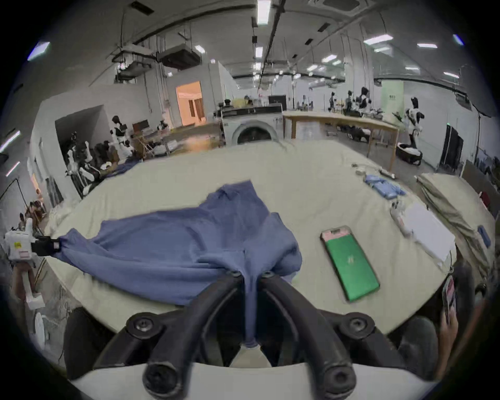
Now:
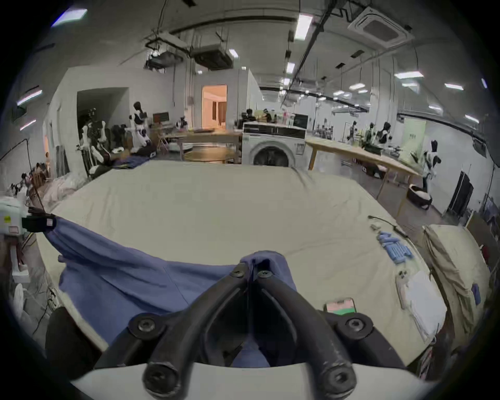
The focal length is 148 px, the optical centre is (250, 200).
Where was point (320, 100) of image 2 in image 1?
[295, 78]
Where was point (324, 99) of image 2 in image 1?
[299, 76]
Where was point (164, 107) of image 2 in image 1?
[142, 115]
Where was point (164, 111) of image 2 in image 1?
[143, 119]
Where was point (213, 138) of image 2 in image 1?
[195, 131]
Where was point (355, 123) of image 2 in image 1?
[333, 93]
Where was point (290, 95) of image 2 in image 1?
[264, 78]
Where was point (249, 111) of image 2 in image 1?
[227, 101]
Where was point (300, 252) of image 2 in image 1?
[287, 198]
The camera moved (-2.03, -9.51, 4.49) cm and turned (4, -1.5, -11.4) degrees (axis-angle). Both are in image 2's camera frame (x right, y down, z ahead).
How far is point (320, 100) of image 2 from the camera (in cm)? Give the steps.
Match in image 1: (295, 78)
Lens distortion: too large to triangulate
Depth ≈ 563.6 cm
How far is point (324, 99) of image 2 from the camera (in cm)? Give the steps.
Match in image 1: (299, 76)
Lens distortion: too large to triangulate
Depth ≈ 557.2 cm
